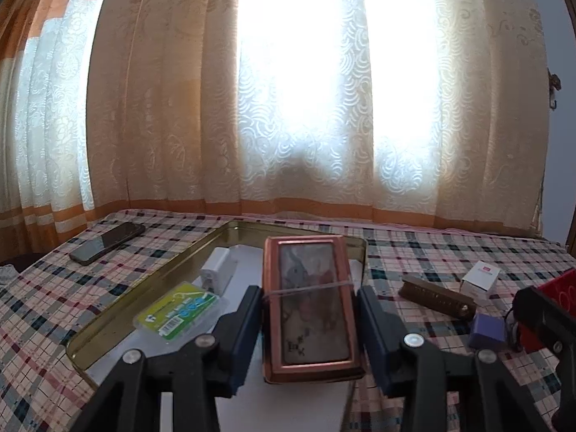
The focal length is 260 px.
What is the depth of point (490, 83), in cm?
36.7
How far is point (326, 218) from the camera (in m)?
0.521
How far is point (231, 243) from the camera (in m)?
0.358
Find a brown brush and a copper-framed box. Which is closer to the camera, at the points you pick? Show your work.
Brown brush: at (428, 295), depth ≈ 26.4 cm
Copper-framed box: at (310, 338), depth ≈ 9.8 cm
Comparison: 9.8 < 26.4
Closer to the camera: copper-framed box
